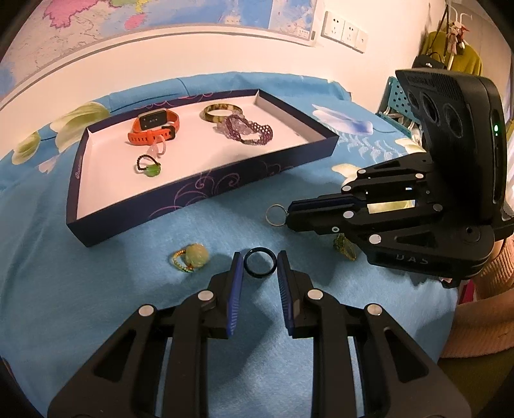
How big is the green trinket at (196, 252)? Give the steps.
Physical span ≈ 1.7 cm
Edges: (196, 243), (196, 268)
Span in pixels = 268 - 243 = 25 px
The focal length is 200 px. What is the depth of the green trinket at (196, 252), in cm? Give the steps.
Distance from the camera = focal length × physical span / span in pixels = 200 × 1.7 / 25 = 13.6 cm
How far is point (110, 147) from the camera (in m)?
0.197
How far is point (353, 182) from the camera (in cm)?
14.2
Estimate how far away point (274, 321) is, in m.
0.110
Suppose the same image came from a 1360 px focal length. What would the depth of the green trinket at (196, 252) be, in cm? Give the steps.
Distance from the camera = focal length × physical span / span in pixels = 1360 × 1.7 / 25 = 92.5 cm
